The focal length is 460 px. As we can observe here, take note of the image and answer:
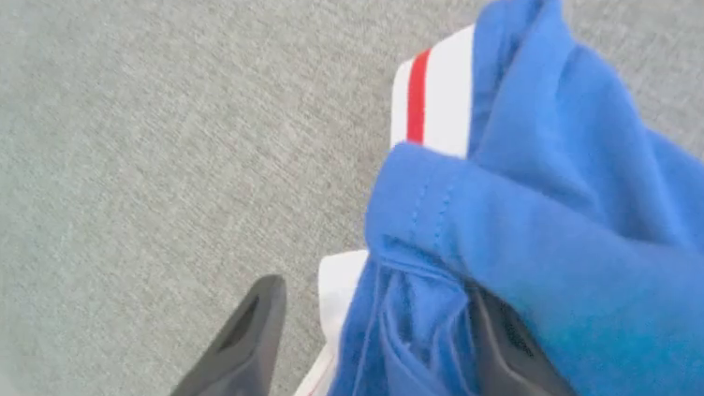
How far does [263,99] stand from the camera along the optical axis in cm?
14.6

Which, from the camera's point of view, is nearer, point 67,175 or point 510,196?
point 510,196

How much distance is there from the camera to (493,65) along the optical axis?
0.102 metres

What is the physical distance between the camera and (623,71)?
109 mm

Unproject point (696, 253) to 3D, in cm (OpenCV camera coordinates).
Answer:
(6.8, 1.1, 8.9)

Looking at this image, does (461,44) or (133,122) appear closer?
(461,44)

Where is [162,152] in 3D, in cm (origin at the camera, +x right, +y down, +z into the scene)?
(-6.4, -1.5, 16.0)

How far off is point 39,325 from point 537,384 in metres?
0.187

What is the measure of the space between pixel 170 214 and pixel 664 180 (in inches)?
5.45

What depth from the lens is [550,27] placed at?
0.324 ft

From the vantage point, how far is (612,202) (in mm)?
93

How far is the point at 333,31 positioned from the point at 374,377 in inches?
3.85

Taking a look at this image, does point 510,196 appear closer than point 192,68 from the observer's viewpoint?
Yes

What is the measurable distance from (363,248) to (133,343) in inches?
3.63

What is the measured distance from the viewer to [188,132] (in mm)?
157

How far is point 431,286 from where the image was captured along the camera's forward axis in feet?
0.310

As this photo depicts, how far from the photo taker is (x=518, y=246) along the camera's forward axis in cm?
8.7

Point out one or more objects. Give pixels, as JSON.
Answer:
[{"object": "garment", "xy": [648, 287]}]
